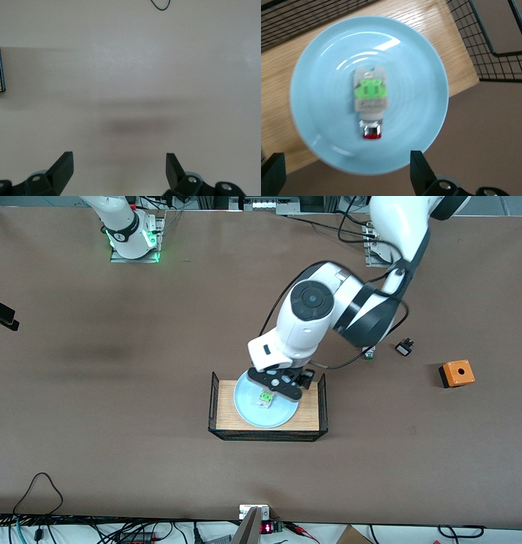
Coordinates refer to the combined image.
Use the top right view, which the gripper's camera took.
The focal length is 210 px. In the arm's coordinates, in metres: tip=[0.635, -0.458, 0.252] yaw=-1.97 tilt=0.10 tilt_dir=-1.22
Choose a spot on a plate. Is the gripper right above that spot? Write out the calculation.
Plate: at (323, 101)
Going straight down, the gripper lands at: (348, 124)
Gap right in the picture ≈ -0.031 m
Gap up in the picture ≈ 0.030 m
Picture right, in the arm's axes = (cos(yaw), sin(yaw)) = (cos(-1.97), sin(-1.97)) = (-0.389, -0.921)
Picture up, in the arm's axes = (-sin(yaw), cos(yaw)) = (0.921, -0.389)
Move = gap right × picture right + gap up × picture up = -0.031 × (-0.389, -0.921) + 0.030 × (0.921, -0.389) = (0.040, 0.017) m
New position = tip + move = (0.635, -0.458) + (0.040, 0.017) = (0.675, -0.441) m
Length of the move = √(0.040² + 0.017²) = 0.043 m
Lined up (within 0.02 m)? 0.043 ≥ 0.02, so no
